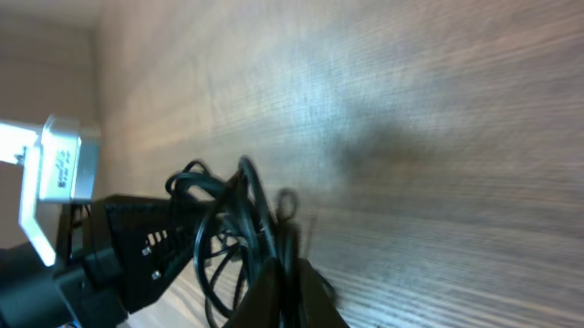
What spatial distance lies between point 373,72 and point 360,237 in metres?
0.114

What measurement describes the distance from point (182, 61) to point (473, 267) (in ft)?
1.301

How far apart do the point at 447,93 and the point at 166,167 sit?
0.419 meters

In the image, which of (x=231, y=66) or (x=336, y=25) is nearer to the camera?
(x=336, y=25)

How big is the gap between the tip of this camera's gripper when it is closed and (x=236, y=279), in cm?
26.6

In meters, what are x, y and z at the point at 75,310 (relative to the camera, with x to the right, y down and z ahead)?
(-0.114, 0.079, 0.157)

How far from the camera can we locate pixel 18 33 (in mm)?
722

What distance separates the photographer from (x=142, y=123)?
54.0cm

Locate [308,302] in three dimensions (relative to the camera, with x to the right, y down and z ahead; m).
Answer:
(0.004, 0.030, 0.064)

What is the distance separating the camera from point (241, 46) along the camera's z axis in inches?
11.85

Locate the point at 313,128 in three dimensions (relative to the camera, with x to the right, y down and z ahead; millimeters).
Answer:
(19, -28, 236)

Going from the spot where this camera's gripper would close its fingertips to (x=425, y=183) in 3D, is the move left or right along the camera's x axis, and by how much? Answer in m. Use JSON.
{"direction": "right", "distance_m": 0.081}

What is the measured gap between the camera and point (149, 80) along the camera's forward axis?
0.503 m

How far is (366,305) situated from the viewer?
210 mm

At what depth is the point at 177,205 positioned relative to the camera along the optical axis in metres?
0.213

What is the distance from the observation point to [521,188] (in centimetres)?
14.1

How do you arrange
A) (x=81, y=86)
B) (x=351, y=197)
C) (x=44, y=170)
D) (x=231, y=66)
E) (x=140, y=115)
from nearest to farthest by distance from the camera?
(x=44, y=170), (x=351, y=197), (x=231, y=66), (x=140, y=115), (x=81, y=86)

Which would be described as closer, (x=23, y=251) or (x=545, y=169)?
(x=545, y=169)

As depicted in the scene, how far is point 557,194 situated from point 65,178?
240 mm

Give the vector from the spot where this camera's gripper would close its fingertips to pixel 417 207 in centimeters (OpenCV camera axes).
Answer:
(7.8, -0.8, 8.4)

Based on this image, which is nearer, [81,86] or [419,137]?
[419,137]

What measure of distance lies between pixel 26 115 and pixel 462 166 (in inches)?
37.48

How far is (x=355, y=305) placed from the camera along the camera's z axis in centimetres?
21.7

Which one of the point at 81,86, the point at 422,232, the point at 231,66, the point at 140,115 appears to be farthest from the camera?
the point at 81,86

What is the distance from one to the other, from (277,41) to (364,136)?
12.2cm

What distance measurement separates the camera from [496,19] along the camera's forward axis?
14.4cm

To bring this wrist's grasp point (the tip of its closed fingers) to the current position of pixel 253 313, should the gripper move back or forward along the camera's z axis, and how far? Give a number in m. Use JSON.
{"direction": "back", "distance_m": 0.035}
